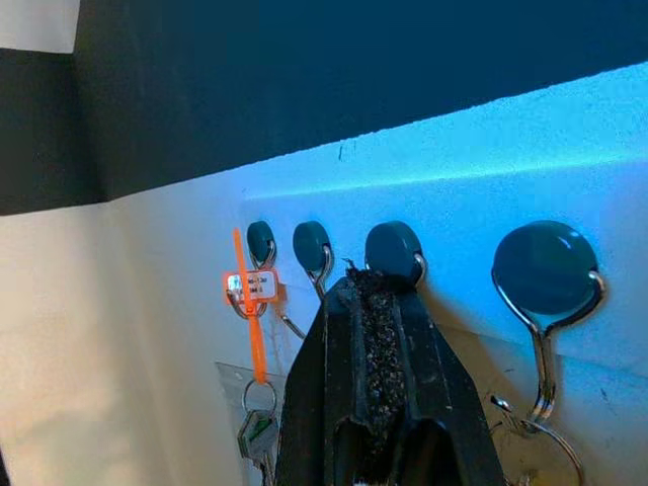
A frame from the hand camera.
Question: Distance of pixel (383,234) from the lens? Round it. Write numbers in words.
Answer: four inches

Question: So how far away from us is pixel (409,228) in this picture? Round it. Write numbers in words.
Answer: four inches

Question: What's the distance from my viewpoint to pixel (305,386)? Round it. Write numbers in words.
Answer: three inches

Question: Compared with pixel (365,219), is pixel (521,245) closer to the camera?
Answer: yes

